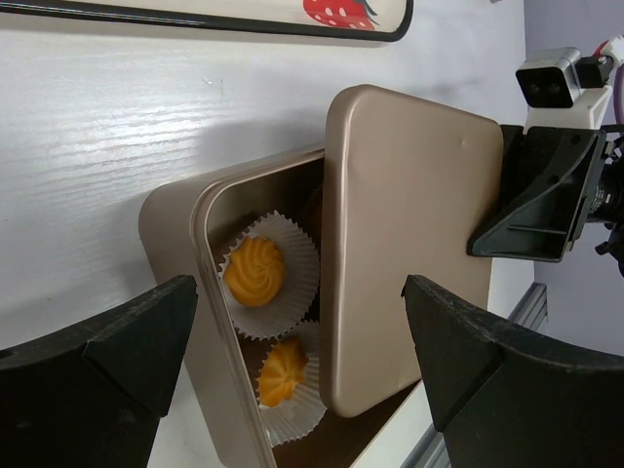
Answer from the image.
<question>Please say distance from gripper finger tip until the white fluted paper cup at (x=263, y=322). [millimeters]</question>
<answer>It measures 86 millimetres.</answer>
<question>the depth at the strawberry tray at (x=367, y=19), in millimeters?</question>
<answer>Maybe 296 millimetres.</answer>
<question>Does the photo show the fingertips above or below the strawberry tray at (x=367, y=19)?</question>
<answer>The fingertips appear below the strawberry tray at (x=367, y=19) in the photo.</answer>
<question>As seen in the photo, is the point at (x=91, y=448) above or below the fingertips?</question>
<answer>In the photo, the point at (x=91, y=448) is below the fingertips.</answer>
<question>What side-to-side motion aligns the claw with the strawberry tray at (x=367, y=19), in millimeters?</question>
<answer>Something like 48 millimetres to the right.</answer>
